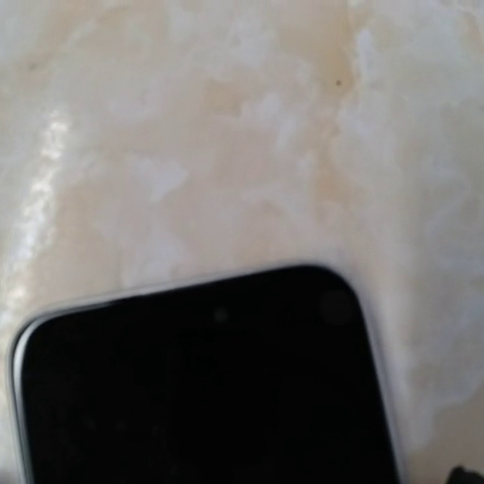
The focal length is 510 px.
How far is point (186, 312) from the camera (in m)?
0.107
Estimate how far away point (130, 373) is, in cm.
10.3
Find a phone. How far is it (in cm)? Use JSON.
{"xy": [240, 378], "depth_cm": 10.2}
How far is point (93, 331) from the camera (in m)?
0.106
